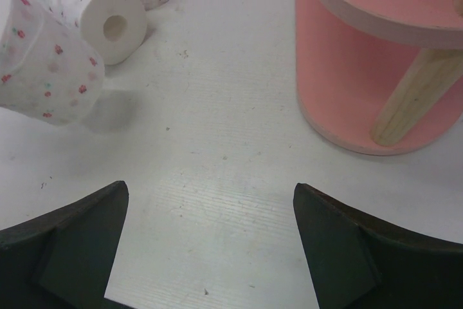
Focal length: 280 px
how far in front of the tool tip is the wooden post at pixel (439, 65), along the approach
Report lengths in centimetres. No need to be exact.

7 centimetres

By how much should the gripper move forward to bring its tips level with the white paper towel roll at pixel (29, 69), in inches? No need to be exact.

5 inches

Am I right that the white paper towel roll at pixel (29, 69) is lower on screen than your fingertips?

no

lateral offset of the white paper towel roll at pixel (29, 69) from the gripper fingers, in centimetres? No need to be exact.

left: 16 centimetres

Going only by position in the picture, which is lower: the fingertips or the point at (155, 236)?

the point at (155, 236)

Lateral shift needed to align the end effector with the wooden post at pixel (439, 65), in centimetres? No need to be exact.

right: 14 centimetres

